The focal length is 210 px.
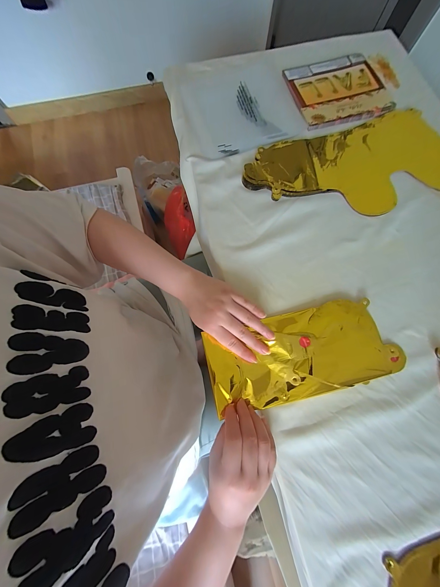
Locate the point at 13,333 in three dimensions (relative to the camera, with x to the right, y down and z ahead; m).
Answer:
(-0.171, 0.033, 0.174)

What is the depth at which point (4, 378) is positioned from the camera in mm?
158

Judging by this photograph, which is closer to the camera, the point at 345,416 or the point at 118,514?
the point at 118,514

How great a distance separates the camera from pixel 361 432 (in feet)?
0.963

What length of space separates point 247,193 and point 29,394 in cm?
39.9

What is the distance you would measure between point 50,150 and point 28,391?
6.167ft

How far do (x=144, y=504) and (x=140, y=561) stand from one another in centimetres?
53.8

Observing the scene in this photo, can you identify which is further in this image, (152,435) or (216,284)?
(216,284)

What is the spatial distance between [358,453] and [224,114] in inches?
24.86

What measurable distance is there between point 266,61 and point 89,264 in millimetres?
575

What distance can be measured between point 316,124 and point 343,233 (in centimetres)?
23.7

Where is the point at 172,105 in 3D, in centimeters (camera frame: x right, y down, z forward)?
(-10.0, -39.4, 43.9)

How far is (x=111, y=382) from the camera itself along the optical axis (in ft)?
0.793

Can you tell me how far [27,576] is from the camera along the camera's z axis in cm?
13.1

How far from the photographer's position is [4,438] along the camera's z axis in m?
0.145

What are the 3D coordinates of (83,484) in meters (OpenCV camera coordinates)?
(-0.114, 0.161, 0.176)

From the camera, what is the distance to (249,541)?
720 millimetres

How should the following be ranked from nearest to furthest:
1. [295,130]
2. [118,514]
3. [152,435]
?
[118,514], [152,435], [295,130]

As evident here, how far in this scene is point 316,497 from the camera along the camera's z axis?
27.6cm

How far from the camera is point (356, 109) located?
42.4cm

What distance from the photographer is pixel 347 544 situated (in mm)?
262

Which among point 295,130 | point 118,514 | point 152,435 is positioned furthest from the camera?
point 295,130

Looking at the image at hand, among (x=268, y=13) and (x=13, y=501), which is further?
(x=268, y=13)
